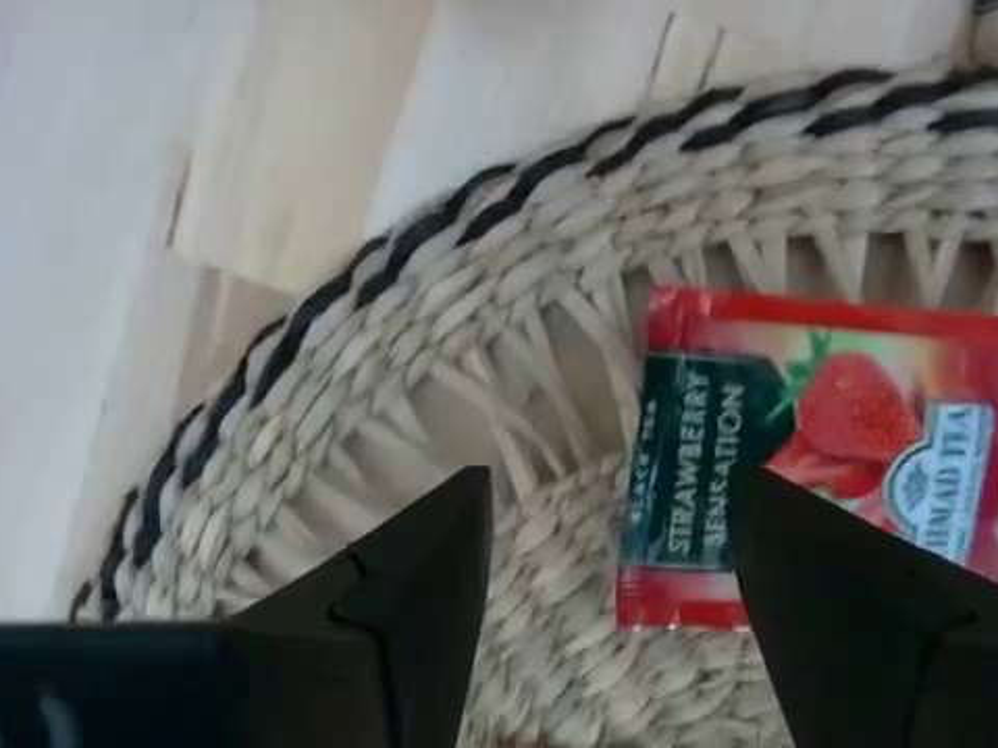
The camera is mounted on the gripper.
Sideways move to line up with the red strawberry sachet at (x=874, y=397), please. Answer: right: 4.9 centimetres
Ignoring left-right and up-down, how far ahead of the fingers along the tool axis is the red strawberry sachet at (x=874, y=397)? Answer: 1.9 centimetres
